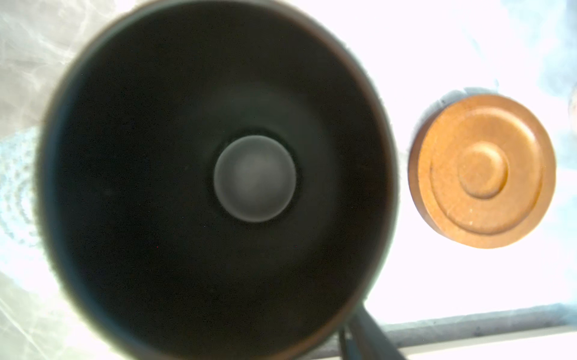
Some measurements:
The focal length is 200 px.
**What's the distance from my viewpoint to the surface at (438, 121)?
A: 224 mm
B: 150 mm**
B

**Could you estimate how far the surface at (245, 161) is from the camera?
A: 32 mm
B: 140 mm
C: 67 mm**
B

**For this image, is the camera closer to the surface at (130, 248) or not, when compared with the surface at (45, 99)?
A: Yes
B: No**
A

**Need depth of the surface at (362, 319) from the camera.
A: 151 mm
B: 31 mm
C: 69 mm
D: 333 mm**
C

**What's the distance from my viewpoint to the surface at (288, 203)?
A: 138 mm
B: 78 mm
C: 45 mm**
A

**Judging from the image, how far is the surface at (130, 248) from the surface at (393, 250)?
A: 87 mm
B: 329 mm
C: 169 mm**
C

